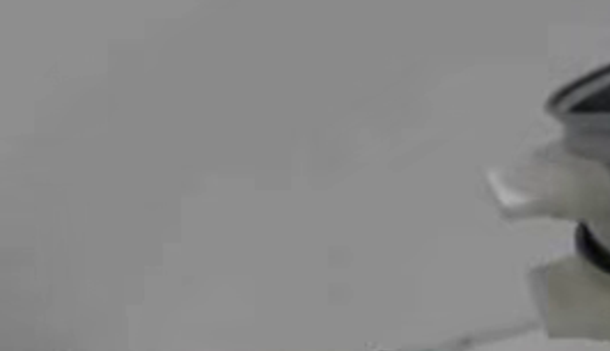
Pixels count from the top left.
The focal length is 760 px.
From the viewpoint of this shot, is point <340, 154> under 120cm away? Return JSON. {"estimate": true}
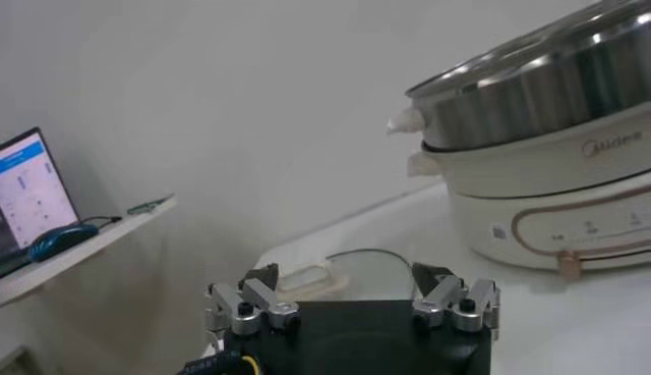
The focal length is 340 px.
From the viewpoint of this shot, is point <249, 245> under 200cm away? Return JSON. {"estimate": true}
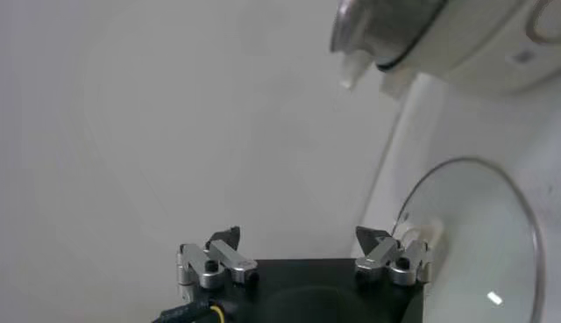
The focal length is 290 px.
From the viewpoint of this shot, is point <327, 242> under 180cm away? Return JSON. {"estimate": true}
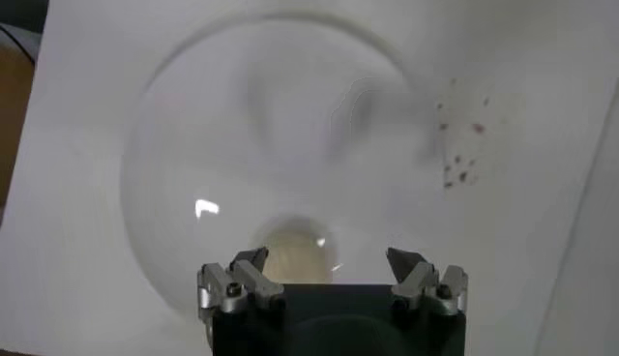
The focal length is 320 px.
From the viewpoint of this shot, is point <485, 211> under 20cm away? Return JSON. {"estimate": false}
